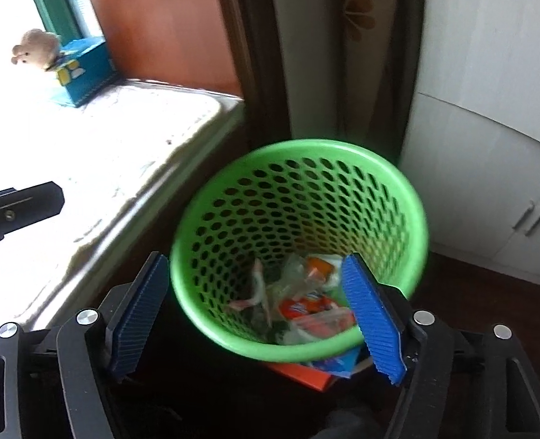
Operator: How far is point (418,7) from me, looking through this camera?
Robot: 0.41 metres.
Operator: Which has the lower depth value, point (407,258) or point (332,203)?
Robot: Point (407,258).
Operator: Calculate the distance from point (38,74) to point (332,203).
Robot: 0.61 metres.
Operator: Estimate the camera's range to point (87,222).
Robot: 0.28 metres.
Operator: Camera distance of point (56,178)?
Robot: 0.33 metres.
